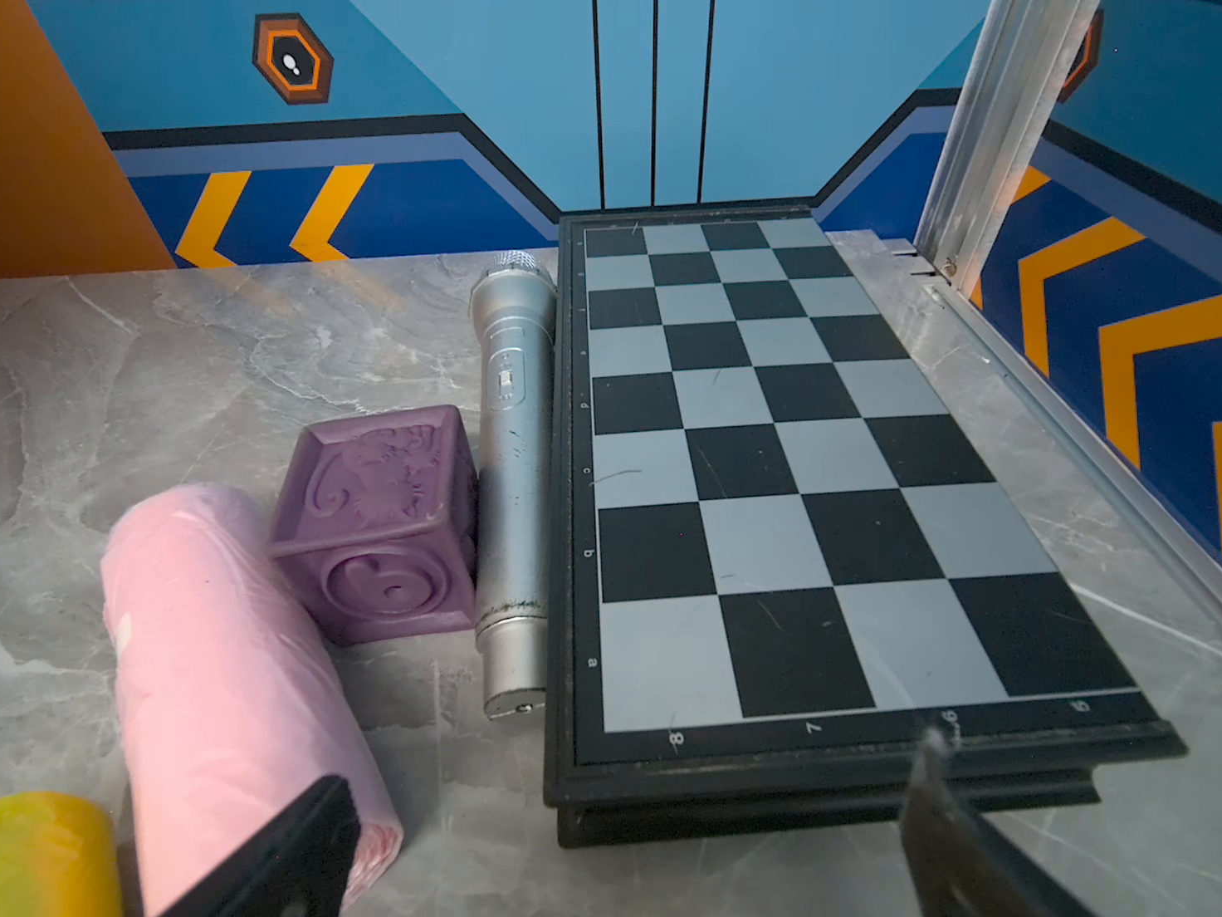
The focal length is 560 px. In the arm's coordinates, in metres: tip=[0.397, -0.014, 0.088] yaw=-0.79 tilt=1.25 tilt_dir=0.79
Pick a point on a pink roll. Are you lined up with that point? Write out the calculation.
Pink roll: pixel (238, 724)
Spot straight below the gripper: (633, 910)
Error right in the picture ≈ -0.098 m
Error up in the picture ≈ 0.028 m
Picture right, in the arm's axes = (cos(yaw), sin(yaw)) = (cos(-0.79), sin(-0.79)) = (0.704, -0.710)
Picture up, in the arm's axes = (-sin(yaw), cos(yaw)) = (0.710, 0.704)
Move = error right × picture right + error up × picture up = -0.098 × (0.704, -0.710) + 0.028 × (0.710, 0.704) = (-0.049, 0.089) m
Target = tip + move = (0.397, -0.014) + (-0.049, 0.089) = (0.348, 0.075) m
Distance to move = √((-0.049)² + 0.089²) = 0.102 m
Lined up (within 0.02 m)? 0.102 ≥ 0.02, so no
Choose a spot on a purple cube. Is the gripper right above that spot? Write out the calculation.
Purple cube: pixel (371, 534)
Spot straight below the gripper: (633, 910)
Error right in the picture ≈ -0.079 m
Error up in the picture ≈ 0.080 m
Picture right, in the arm's axes = (cos(yaw), sin(yaw)) = (cos(-0.79), sin(-0.79)) = (0.704, -0.710)
Picture up, in the arm's axes = (-sin(yaw), cos(yaw)) = (0.710, 0.704)
Move = error right × picture right + error up × picture up = -0.079 × (0.704, -0.710) + 0.080 × (0.710, 0.704) = (0.001, 0.112) m
Target = tip + move = (0.397, -0.014) + (0.001, 0.112) = (0.398, 0.098) m
Distance to move = √(0.001² + 0.112²) = 0.112 m
Lined up (within 0.02 m)? 0.112 ≥ 0.02, so no
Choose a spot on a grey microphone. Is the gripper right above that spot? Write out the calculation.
Grey microphone: pixel (515, 292)
Spot straight below the gripper: (633, 910)
Error right in the picture ≈ -0.058 m
Error up in the picture ≈ 0.233 m
Picture right, in the arm's axes = (cos(yaw), sin(yaw)) = (cos(-0.79), sin(-0.79)) = (0.704, -0.710)
Picture up, in the arm's axes = (-sin(yaw), cos(yaw)) = (0.710, 0.704)
Move = error right × picture right + error up × picture up = -0.058 × (0.704, -0.710) + 0.233 × (0.710, 0.704) = (0.125, 0.205) m
Target = tip + move = (0.397, -0.014) + (0.125, 0.205) = (0.522, 0.191) m
Distance to move = √(0.125² + 0.205²) = 0.240 m
Lined up (within 0.02 m)? 0.240 ≥ 0.02, so no
